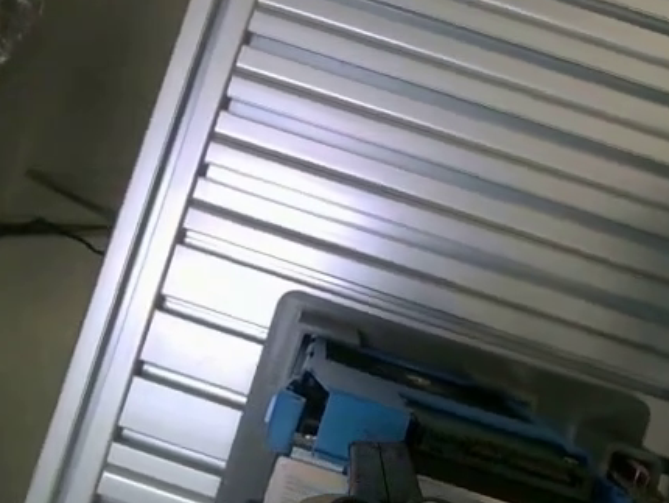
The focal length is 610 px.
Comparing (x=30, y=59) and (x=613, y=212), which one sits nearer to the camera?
(x=613, y=212)

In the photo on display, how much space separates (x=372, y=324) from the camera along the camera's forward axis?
13.43 inches

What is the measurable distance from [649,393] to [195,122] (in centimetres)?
29.7

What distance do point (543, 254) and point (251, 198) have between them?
0.167 meters

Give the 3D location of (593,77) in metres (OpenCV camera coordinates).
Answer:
(0.146, -0.098, 0.341)

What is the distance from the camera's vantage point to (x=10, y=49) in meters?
1.085

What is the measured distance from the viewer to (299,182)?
13.60 inches

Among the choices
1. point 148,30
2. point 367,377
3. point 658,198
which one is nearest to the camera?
point 367,377

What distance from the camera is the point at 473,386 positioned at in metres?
0.305

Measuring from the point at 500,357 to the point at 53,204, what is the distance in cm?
106.0

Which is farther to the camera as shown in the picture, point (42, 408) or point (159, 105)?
point (42, 408)

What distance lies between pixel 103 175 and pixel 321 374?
1.074 metres

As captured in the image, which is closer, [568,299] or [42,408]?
[568,299]

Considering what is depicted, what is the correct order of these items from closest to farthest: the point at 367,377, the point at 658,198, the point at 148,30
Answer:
1. the point at 367,377
2. the point at 658,198
3. the point at 148,30

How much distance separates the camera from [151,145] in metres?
0.346

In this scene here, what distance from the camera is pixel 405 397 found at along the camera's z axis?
219 millimetres

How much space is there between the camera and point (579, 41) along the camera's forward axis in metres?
0.341

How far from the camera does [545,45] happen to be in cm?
34.1

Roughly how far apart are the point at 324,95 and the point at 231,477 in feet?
0.717

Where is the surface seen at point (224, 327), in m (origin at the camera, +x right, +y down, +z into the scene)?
(-0.062, 0.043, 0.348)

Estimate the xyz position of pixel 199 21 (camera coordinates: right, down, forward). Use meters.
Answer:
(-0.077, -0.132, 0.344)

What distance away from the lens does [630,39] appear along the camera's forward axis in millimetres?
340

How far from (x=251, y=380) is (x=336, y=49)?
0.634 ft
